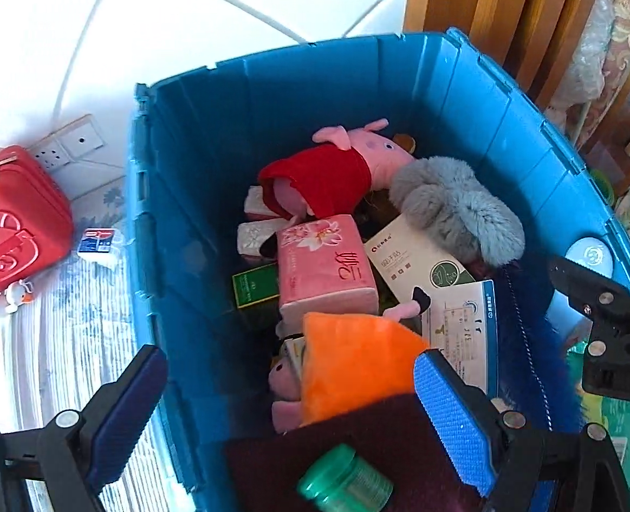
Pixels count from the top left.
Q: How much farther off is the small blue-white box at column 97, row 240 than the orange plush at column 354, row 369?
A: About 0.288 meters.
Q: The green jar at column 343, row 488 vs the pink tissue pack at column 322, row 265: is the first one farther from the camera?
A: no
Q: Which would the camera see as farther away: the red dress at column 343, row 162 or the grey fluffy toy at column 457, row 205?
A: The red dress lies farther out.
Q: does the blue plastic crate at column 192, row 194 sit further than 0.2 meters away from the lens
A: yes
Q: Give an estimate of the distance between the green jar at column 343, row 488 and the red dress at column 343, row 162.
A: Somewhere around 0.312 meters.
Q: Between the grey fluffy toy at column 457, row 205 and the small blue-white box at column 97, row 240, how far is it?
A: Best guess: 0.568 meters.
